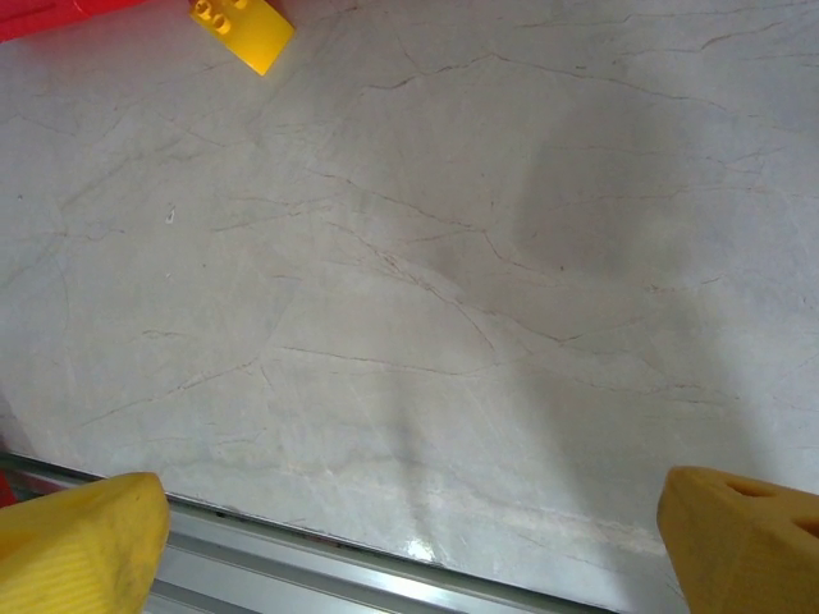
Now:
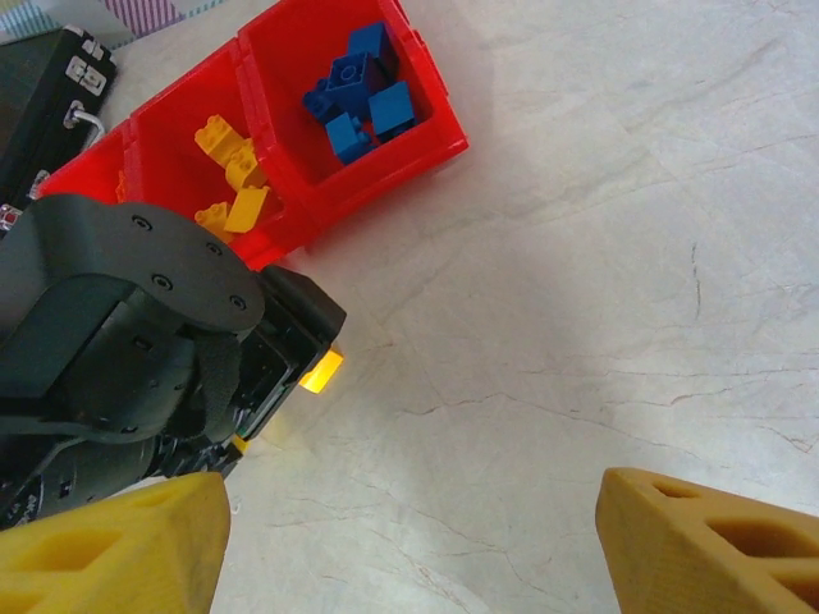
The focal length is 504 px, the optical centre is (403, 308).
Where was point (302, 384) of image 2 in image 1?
[242, 57]
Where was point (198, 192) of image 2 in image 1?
out of view
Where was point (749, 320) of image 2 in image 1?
out of view
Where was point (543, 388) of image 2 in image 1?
[544, 44]
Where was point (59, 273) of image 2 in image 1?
moved
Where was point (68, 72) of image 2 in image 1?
out of view
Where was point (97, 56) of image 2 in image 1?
out of view
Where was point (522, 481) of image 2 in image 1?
[510, 154]
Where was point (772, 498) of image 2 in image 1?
[802, 146]
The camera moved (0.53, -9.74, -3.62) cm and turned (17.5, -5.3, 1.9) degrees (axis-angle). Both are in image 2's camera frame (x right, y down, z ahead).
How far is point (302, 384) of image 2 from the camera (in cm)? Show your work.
Match in image 1: (242, 57)
Lens distortion: small
Without the rotation = (242, 57) rotated by (-17.5, 5.3, -1.9) degrees = (300, 236)
Disparity in y = 236 - 384 = -148 px
Pixels from centre = 236 - 308 = -72 px
Depth = (focal length * move down - pixels from centre * move ahead) / disparity = (504 * (-9.74) - (-72) * (-3.62)) / (-148) = (-4908.96 - 260.64) / (-148) = -5169.6 / (-148) = 34.9 cm
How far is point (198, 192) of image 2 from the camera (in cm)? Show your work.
Match in image 1: out of view, so can't triangulate
Depth ≈ 44.9 cm
